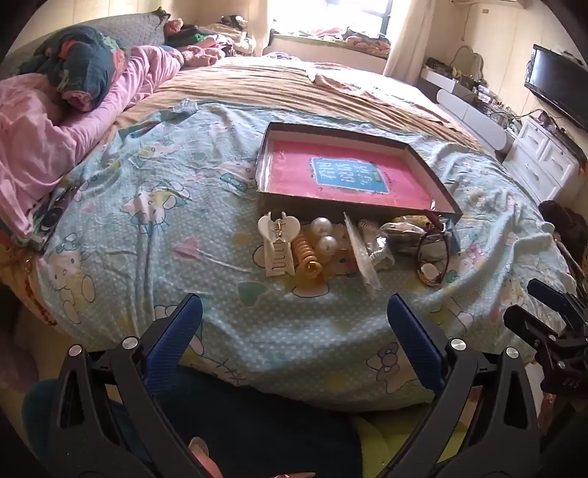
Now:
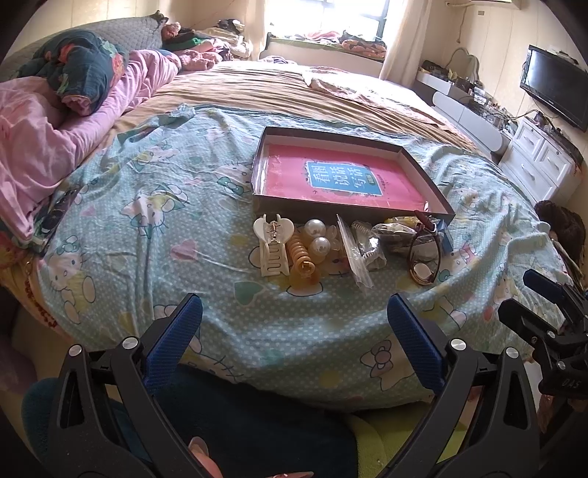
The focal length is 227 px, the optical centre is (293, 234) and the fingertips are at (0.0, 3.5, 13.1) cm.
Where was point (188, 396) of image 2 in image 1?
[189, 399]
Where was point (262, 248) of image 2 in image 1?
[267, 247]
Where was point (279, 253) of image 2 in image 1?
[284, 253]
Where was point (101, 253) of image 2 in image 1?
[100, 251]
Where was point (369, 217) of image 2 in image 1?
[376, 216]
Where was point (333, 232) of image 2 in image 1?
[340, 231]
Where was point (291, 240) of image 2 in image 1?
[297, 239]
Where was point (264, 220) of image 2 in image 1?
[269, 218]
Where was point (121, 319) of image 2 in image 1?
[121, 319]
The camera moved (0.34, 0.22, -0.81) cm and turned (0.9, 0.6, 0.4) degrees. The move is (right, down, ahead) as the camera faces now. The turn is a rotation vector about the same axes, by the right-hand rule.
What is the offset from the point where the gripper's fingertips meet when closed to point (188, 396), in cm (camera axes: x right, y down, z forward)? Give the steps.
In image 1: (189, 399)
Lens distortion: too large to triangulate
Depth by eye ≈ 15.7 cm
Right of the camera ≈ -10.0 cm
Down from the camera ≈ 15.4 cm
From the fingertips = (right, down, depth) − fingertips = (-10.0, 15.4, 15.7) − (0.0, 3.5, 13.1) = (-10.0, 11.9, 2.6) cm
Between the fingers? no
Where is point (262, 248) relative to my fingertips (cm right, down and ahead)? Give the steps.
In image 1: (267, 247)
Lens distortion: small
Corrected for the turn = (267, 247) rotated by (-0.9, -0.6, -0.4) degrees = (265, 251)
Shift in x = 265 − 262 = 3 px, too small to triangulate
Depth by eye ≈ 23.9 cm
Right of the camera = (x − centre x) × depth ÷ focal length = (262 − 293) × 23.9 ÷ 227 = -3.3 cm
Down from the camera = (y − centre y) × depth ÷ focal length = (248 − 234) × 23.9 ÷ 227 = 1.5 cm
From the fingertips = (right, down, depth) − fingertips = (-3.3, 1.5, 23.9) − (0.0, 3.5, 13.1) = (-3.3, -2.0, 10.8) cm
Between the fingers? no
